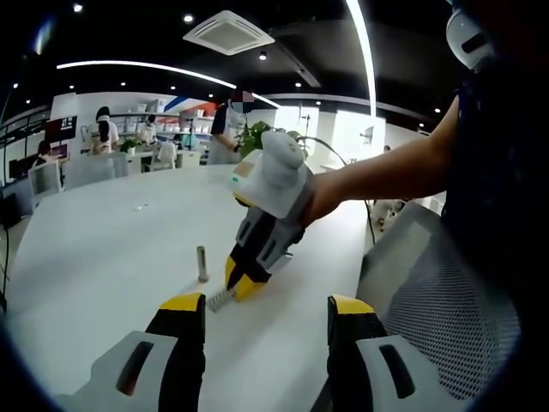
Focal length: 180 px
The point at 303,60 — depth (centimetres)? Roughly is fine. It's roughly 282 cm from the lens.
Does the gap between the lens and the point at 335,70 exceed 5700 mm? no
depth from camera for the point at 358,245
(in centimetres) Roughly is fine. 42 cm from the camera.
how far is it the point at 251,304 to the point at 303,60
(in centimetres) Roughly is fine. My estimate is 429 cm.
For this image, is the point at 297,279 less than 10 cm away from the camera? no
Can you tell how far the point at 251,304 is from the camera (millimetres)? Around 219 mm.
